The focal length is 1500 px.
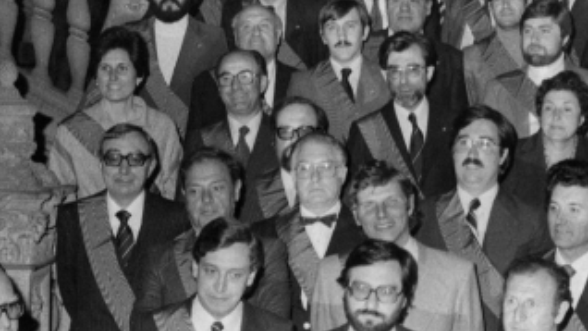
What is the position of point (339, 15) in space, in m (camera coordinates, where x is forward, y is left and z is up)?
(7.26, -0.22, 0.72)

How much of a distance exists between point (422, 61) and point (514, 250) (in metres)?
1.25

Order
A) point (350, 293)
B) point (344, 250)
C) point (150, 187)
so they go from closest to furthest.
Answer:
point (350, 293), point (344, 250), point (150, 187)

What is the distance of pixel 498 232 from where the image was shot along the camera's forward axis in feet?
19.7

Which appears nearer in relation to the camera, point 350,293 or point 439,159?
point 350,293

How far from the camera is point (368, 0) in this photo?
8.13 m

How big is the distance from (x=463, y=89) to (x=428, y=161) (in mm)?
505

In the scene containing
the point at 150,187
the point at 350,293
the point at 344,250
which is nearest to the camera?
the point at 350,293

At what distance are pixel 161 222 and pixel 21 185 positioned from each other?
0.60 metres

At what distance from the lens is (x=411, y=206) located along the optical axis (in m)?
5.72

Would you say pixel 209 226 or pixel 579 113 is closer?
pixel 209 226

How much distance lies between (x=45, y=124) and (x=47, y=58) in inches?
16.8

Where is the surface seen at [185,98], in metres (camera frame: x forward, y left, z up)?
(7.70, 0.55, 0.34)

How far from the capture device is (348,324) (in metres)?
5.06

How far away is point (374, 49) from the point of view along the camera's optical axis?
24.6 feet

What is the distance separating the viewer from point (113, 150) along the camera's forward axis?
6.27 m

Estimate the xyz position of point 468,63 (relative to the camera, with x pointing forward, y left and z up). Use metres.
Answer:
(7.35, -0.86, 0.50)

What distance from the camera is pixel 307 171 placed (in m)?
5.90

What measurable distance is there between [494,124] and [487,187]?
0.26m

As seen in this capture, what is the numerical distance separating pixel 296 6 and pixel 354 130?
1.36 m

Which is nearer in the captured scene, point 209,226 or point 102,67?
point 209,226

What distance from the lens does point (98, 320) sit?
20.2ft

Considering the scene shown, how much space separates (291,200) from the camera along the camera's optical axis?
6.54m
